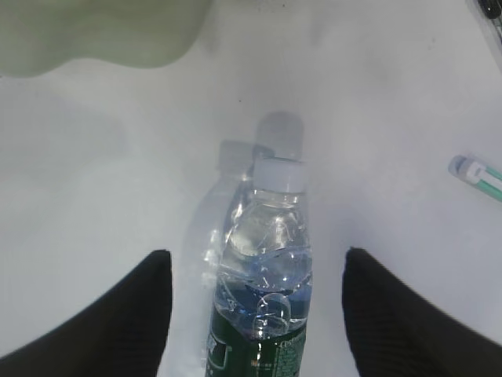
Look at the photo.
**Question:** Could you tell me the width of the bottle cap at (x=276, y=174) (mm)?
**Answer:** approx. 20 mm

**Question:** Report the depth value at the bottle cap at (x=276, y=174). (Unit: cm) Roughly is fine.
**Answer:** approx. 22 cm

